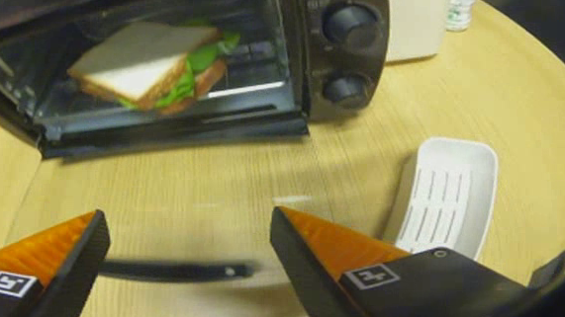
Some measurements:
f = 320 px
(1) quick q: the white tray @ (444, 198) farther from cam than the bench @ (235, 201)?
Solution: No.
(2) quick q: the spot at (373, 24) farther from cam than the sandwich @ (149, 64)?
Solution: No.
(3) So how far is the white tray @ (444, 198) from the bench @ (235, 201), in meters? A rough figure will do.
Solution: About 0.18 meters apart.
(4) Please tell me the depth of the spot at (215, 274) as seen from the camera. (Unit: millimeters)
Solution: 244 millimeters from the camera.
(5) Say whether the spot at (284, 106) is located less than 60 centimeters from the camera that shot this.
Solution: Yes.
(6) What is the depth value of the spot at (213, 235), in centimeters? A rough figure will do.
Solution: Estimated at 26 centimeters.
